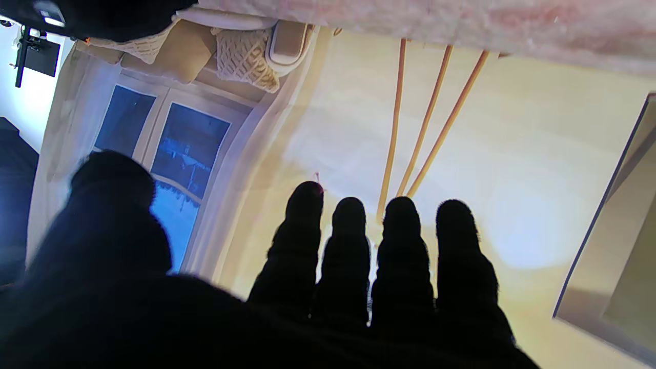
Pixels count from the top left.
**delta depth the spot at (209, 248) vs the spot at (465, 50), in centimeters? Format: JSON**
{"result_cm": 20.2}

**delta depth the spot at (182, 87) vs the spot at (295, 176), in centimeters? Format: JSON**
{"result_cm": 11.6}

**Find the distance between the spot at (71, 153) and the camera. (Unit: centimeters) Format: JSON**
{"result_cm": 89.3}

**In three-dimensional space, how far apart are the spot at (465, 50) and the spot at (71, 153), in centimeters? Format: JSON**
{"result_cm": 116.1}

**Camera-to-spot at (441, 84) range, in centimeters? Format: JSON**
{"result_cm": 54.1}

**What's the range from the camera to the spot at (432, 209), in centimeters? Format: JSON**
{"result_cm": 55.9}

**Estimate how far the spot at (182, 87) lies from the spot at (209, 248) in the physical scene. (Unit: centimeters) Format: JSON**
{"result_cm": 45.1}

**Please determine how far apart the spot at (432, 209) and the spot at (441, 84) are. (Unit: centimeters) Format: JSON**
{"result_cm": 24.4}

